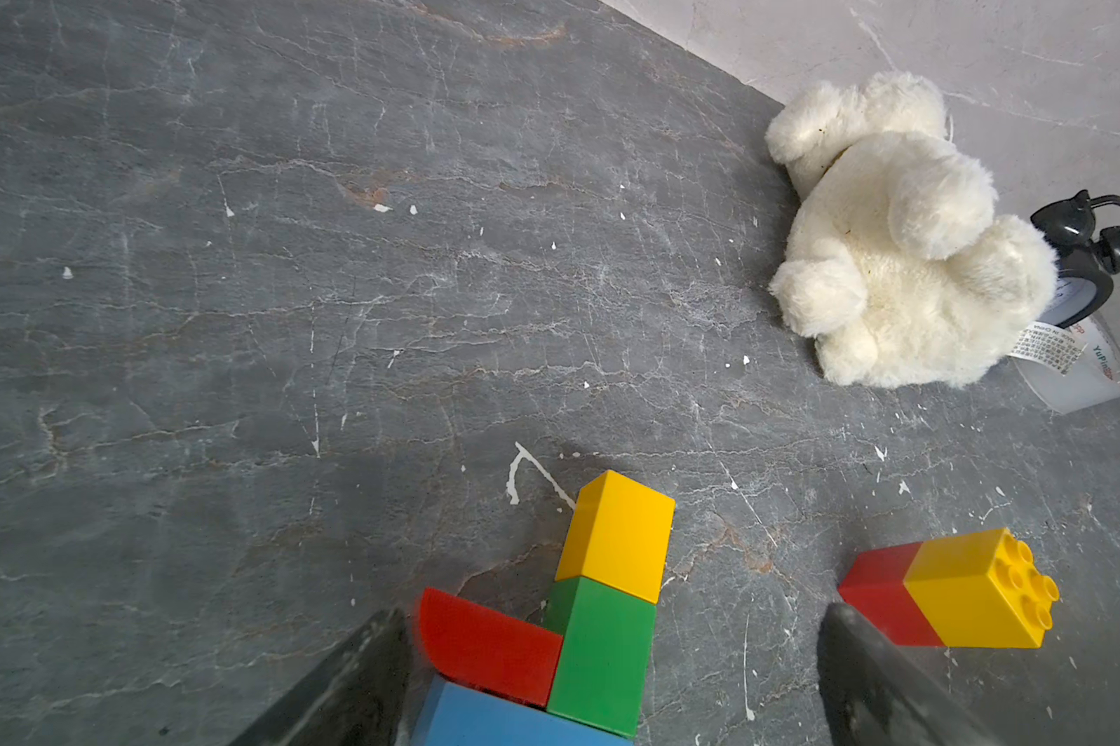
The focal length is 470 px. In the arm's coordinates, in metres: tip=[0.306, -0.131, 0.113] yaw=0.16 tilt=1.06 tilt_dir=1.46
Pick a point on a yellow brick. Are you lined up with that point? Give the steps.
Yellow brick: pixel (616, 545)
Spot straight below the gripper: (522, 652)
Error right in the picture ≈ 0.032 m
Error up in the picture ≈ 0.033 m
Picture right, in the arm's axes = (cos(yaw), sin(yaw)) = (cos(0.16), sin(0.16)) = (0.987, 0.159)
Picture up, in the arm's axes = (-sin(yaw), cos(yaw)) = (-0.159, 0.987)
Move = error right × picture right + error up × picture up = 0.032 × (0.987, 0.159) + 0.033 × (-0.159, 0.987) = (0.026, 0.038) m
Goal = tip + move = (0.306, -0.131) + (0.026, 0.038) = (0.332, -0.093) m
Distance to move = √(0.026² + 0.038²) = 0.046 m
Lined up (within 0.02 m)? 0.046 ≥ 0.02, so no
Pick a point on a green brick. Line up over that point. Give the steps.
Green brick: pixel (602, 622)
Spot straight below the gripper: (522, 652)
Error right in the picture ≈ 0.027 m
Error up in the picture ≈ 0.009 m
Picture right, in the arm's axes = (cos(yaw), sin(yaw)) = (cos(0.16), sin(0.16)) = (0.987, 0.159)
Picture up, in the arm's axes = (-sin(yaw), cos(yaw)) = (-0.159, 0.987)
Move = error right × picture right + error up × picture up = 0.027 × (0.987, 0.159) + 0.009 × (-0.159, 0.987) = (0.025, 0.013) m
Goal = tip + move = (0.306, -0.131) + (0.025, 0.013) = (0.331, -0.118) m
Distance to move = √(0.025² + 0.013²) = 0.028 m
Lined up before moving (within 0.02 m)? 0.028 ≥ 0.02, so no
